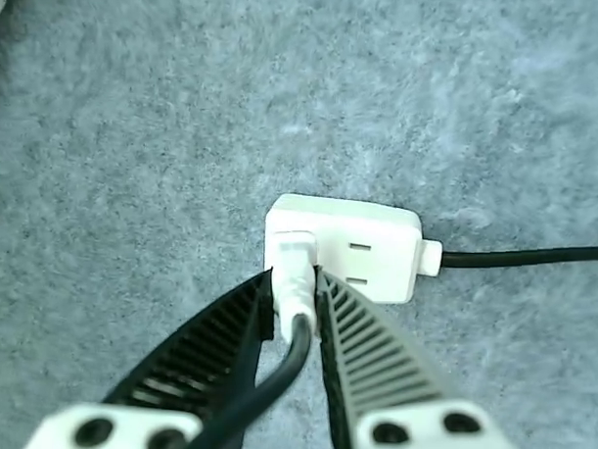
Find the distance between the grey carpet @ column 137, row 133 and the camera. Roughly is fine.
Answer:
0.15 m
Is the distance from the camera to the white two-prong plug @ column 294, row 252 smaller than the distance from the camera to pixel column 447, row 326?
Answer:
yes
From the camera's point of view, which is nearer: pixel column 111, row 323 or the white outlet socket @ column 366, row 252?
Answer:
the white outlet socket @ column 366, row 252
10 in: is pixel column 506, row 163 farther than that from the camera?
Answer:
no
